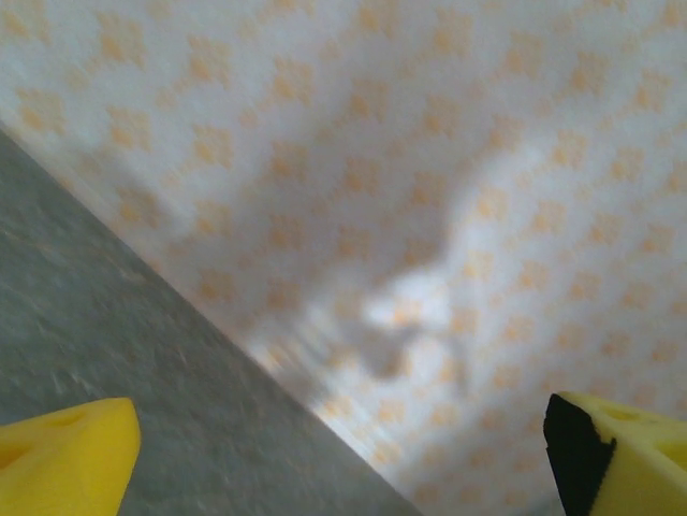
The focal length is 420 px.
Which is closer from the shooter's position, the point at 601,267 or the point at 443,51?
the point at 443,51

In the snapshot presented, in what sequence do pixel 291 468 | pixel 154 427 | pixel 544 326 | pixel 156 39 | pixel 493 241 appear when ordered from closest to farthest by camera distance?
pixel 154 427 < pixel 156 39 < pixel 291 468 < pixel 493 241 < pixel 544 326

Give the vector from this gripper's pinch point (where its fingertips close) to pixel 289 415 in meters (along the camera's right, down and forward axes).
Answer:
(-0.072, 0.193, 0.519)

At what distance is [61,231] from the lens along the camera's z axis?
0.439 metres

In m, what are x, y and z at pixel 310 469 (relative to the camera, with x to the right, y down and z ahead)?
(-0.037, 0.286, 0.572)

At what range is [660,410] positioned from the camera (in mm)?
778

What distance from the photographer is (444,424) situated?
0.740 m

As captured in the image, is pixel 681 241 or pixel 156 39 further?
pixel 681 241

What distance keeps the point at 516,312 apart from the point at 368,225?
28.6 cm

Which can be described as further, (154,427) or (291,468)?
(291,468)

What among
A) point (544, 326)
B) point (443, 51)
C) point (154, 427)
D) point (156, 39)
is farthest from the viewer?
point (544, 326)

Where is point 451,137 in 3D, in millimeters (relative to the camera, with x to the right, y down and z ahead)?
(146, -157, 542)

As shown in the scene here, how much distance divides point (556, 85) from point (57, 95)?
1.956 ft

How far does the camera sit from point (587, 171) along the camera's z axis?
581 millimetres

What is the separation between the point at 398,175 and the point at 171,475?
1.376 feet

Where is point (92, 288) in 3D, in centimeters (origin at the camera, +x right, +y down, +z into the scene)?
(-25.1, 3.0, 42.9)

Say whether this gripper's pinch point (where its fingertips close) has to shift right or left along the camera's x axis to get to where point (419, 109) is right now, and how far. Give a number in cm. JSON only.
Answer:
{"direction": "right", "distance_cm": 10.0}

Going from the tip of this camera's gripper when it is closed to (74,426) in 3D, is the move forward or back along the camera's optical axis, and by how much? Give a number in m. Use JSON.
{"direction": "back", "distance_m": 0.017}

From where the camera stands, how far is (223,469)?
0.430 metres

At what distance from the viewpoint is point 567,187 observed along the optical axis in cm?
58.7

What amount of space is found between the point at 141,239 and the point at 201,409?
0.231 metres

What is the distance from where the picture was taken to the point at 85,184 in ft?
1.666

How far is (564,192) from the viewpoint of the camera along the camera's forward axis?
1.937ft

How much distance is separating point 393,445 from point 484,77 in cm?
60.3

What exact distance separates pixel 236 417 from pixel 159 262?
0.729 feet

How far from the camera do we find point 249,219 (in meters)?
0.553

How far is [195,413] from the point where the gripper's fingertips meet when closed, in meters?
0.405
